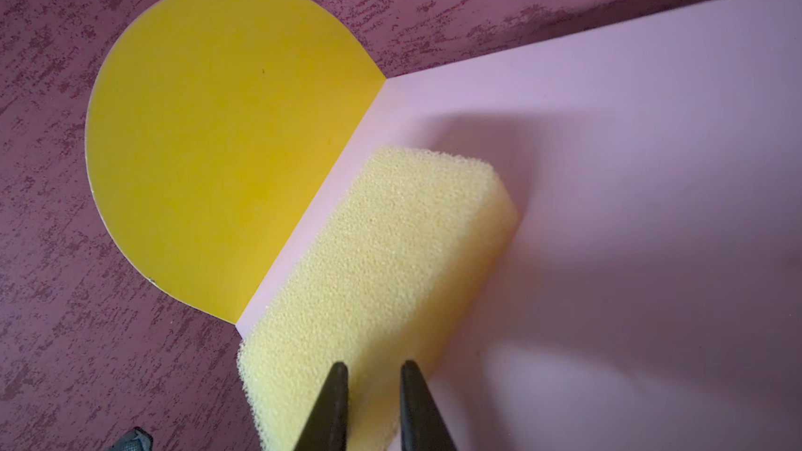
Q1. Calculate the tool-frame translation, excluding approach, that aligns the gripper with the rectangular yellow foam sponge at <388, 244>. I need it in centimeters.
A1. Go 0.8cm to the right and 2.4cm up.

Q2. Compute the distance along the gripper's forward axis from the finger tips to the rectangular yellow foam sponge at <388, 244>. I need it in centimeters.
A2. About 3.2cm along the axis.

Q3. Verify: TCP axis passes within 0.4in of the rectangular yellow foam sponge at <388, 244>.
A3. No

